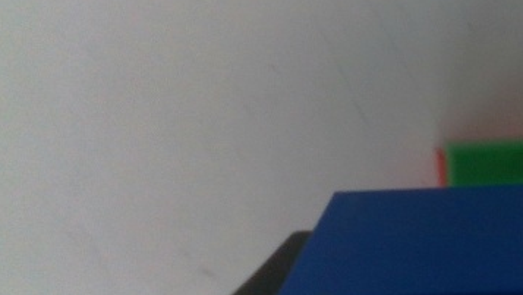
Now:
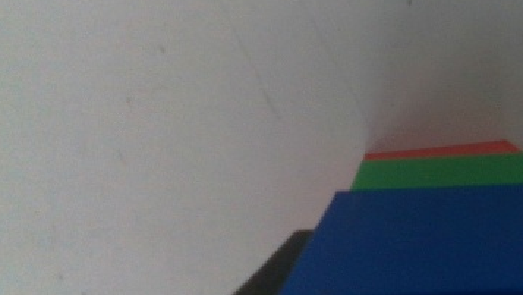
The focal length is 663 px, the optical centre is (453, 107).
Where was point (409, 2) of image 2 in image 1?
[468, 24]
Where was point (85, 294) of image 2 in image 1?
[207, 268]
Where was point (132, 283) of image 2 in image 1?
[245, 259]
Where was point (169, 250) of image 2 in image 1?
[275, 230]
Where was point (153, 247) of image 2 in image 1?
[262, 227]
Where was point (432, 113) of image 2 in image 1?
[489, 115]
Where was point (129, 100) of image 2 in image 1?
[246, 107]
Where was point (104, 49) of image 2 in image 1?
[227, 66]
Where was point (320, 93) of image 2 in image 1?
[397, 99]
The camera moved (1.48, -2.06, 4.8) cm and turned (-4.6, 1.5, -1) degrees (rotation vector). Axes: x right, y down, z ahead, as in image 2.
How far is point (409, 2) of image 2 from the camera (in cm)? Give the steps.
Same point in image 1: (468, 24)
Lens distortion: small
Corrected for the turn = (468, 24) rotated by (4.6, -1.5, 1) degrees = (453, -31)
Parallax in x = 453 - 409 = 44 px
Pixels from centre = 453 - 453 = 0 px
Depth = (focal length × move right - pixels from centre × move ahead) / parallax = (663 × 1.48 - 0 × 4.8) / 44 = (981.24 - 0) / 44 = 981.24 / 44 = 22.3 cm
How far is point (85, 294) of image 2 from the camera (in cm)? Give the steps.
Same point in image 1: (207, 268)
Lens distortion: small
Corrected for the turn = (207, 268) rotated by (4.6, -1.5, 1) degrees = (189, 210)
Parallax in x = 189 - 85 = 104 px
Pixels from centre = 189 - 453 = -264 px
Depth = (focal length × move right - pixels from centre × move ahead) / parallax = (663 × 1.48 - (-264) × 4.8) / 104 = (981.24 - (-1267.2)) / 104 = 2248.44 / 104 = 21.6 cm
